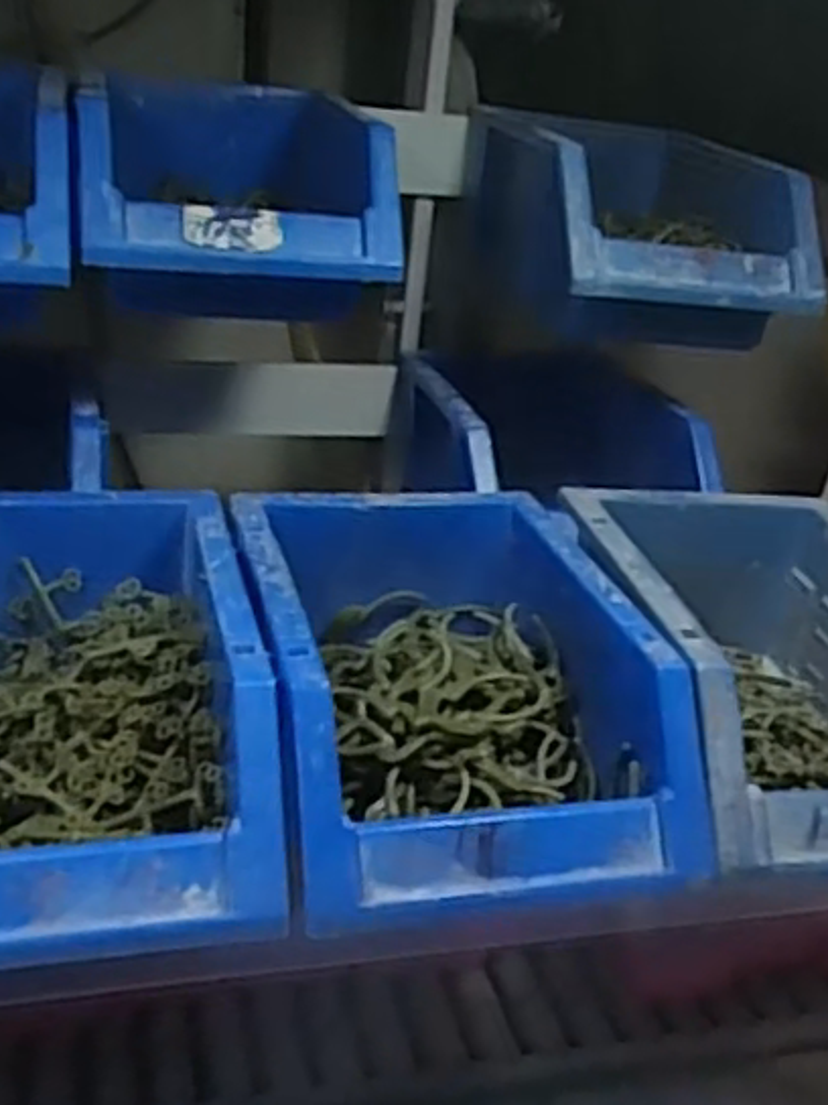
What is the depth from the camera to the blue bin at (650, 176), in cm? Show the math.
Edges: (467, 215), (824, 263)
Physical size across the line of sight ~ 17.4 cm
Apparent size = sqrt((824 - 467)**2 + (263 - 215)**2) = 360 px
Focal length ~ 1180 px
Distance = focal length * physical size / apparent size = 1180 * 17.4 / 360 = 57.0 cm
